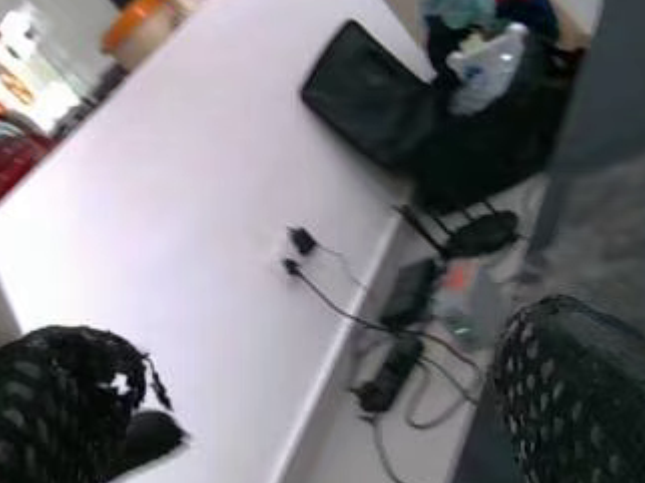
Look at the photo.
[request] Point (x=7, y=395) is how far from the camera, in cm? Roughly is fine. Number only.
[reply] 7
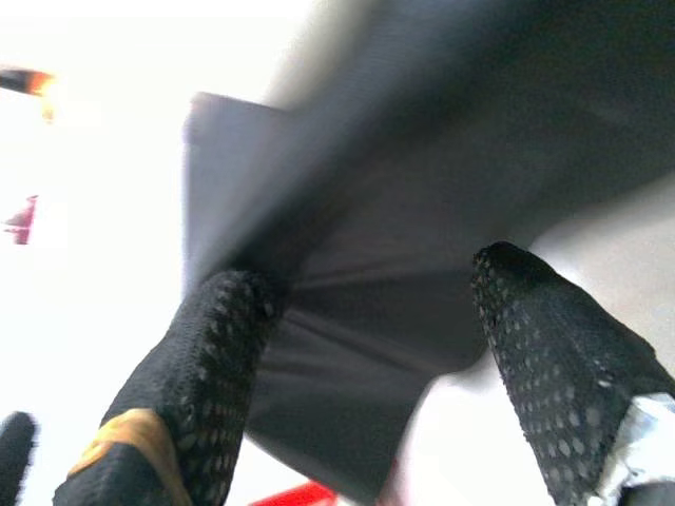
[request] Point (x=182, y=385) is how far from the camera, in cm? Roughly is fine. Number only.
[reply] 6
